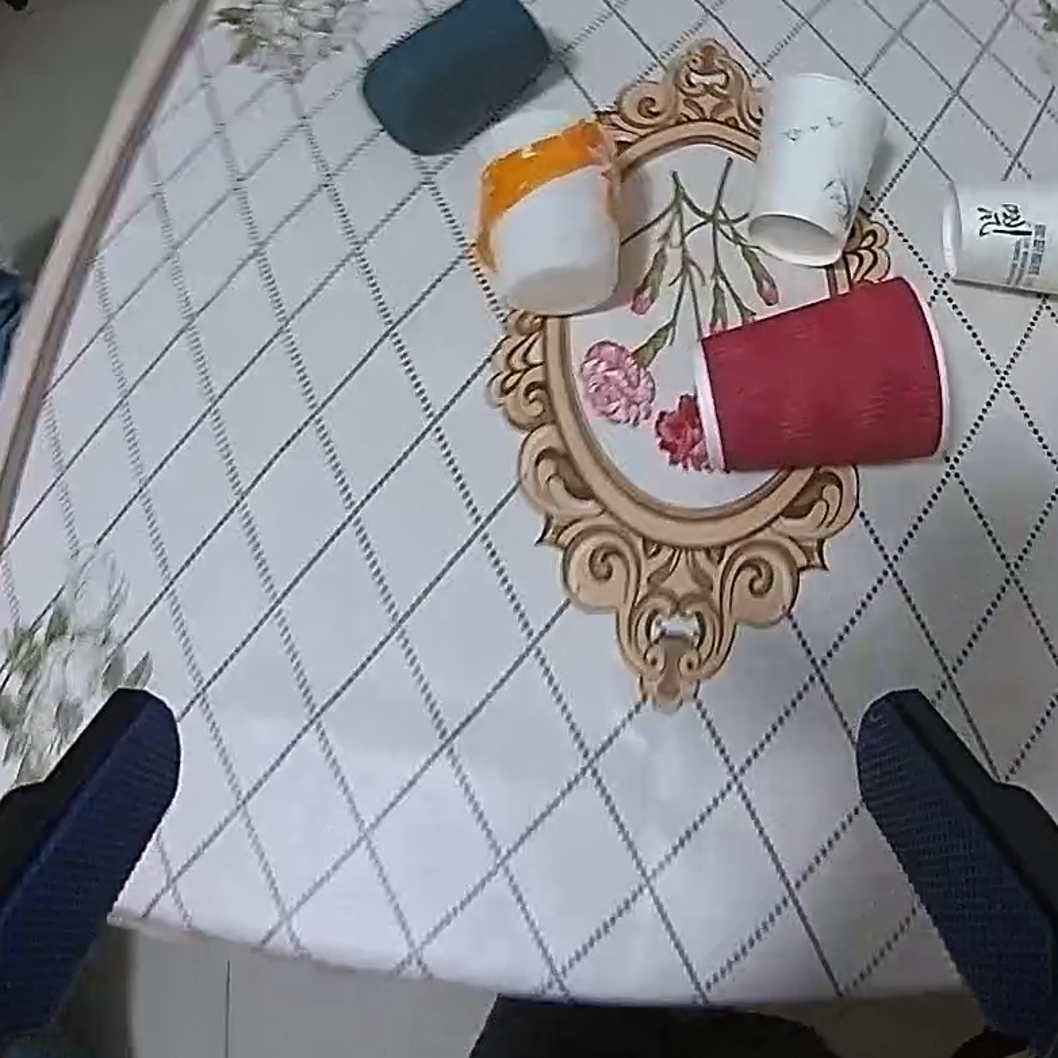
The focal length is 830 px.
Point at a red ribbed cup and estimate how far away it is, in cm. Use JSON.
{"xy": [827, 383], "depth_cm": 33.6}
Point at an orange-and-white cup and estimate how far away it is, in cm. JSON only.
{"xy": [548, 188], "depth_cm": 39.4}
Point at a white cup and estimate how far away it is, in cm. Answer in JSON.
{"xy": [819, 127], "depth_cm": 38.7}
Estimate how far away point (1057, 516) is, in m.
0.364
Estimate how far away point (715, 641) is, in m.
0.374
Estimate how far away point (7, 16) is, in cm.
191.2
